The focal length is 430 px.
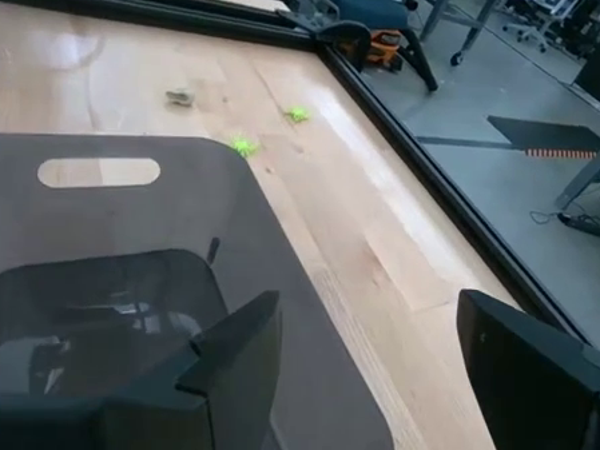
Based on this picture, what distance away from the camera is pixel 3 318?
0.734 feet

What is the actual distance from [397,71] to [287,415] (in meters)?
3.35

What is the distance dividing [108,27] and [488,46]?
4991 millimetres

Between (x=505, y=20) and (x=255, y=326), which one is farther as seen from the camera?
(x=505, y=20)

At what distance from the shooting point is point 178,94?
1.387ft

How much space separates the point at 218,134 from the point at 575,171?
3.28 m

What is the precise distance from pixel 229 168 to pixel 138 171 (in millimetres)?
118

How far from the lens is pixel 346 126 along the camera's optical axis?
493 mm

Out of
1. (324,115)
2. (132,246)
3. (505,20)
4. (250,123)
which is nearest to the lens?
(132,246)

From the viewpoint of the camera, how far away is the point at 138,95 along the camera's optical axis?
0.41m

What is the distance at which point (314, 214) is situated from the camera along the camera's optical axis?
0.36 meters

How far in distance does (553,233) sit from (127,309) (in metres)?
2.48

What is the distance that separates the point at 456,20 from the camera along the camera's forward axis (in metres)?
3.60

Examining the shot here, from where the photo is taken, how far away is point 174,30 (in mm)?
527

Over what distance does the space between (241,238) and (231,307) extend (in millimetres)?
45

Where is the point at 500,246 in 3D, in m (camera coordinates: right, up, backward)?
(0.183, -0.020, -0.384)

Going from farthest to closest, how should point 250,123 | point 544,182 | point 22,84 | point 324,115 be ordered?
point 544,182 > point 324,115 > point 250,123 > point 22,84

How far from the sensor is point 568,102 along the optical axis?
4.22 metres

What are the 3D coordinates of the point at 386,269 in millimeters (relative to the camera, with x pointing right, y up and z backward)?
(70, -35, -343)

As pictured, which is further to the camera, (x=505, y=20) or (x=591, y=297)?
(x=505, y=20)

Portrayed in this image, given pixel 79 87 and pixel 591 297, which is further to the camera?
pixel 591 297

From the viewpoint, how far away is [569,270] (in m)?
2.04

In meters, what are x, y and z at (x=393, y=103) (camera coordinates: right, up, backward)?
(0.610, 0.790, -2.802)
